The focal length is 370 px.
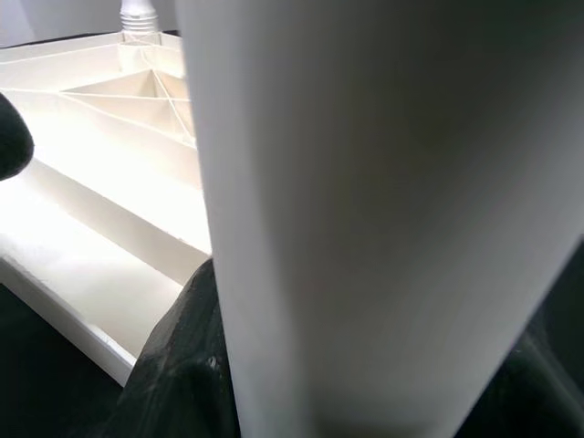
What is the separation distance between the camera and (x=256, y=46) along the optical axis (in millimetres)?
42

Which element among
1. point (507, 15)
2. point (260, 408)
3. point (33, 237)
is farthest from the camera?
point (33, 237)

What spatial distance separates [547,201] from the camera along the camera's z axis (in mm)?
50

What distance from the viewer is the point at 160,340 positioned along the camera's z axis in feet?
0.196

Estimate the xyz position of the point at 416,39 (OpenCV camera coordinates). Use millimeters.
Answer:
(13, -19, 40)

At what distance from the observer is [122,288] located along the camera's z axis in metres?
0.168

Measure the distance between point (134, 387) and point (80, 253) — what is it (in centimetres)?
15.3

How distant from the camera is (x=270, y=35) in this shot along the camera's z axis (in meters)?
0.041

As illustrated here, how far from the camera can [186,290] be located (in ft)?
0.225

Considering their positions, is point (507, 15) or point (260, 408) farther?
point (260, 408)

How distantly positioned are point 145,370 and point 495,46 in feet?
0.208

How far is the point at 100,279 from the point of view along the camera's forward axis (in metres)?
0.171

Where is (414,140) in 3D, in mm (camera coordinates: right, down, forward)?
(15, -9, 44)

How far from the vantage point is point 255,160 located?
0.157 feet

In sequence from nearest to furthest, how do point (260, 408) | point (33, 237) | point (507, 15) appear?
point (507, 15) → point (260, 408) → point (33, 237)

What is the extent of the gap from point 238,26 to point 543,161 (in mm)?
41

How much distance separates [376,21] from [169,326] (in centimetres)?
5.4

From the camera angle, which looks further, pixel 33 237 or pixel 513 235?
pixel 33 237

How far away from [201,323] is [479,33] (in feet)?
0.183

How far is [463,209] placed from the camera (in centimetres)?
4.8

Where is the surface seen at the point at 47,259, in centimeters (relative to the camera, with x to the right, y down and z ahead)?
(-11.7, 2.2, 17.8)
